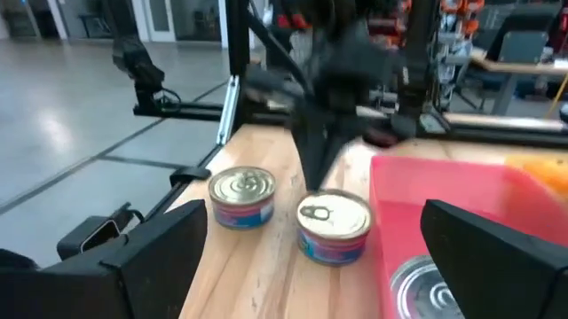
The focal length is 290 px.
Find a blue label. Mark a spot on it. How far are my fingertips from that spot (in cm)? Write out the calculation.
Where the fingertips would meet: at (313, 208), depth ~ 10.9 cm
Blue label: at (332, 251), depth ~ 29.5 cm
Forward = object depth - fingertip depth = 29.5 - 10.9 = 18.6 cm
Right of the fingertips ~ 3.8 cm
Down from the fingertips ~ 7.6 cm
Straight-line distance = sqrt(forward**2 + right**2 + down**2) = sqrt(18.6**2 + 3.8**2 + 7.6**2) = 20.4 cm
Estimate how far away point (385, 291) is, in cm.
24.8
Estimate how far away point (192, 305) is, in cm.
26.7
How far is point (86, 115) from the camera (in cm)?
306.0
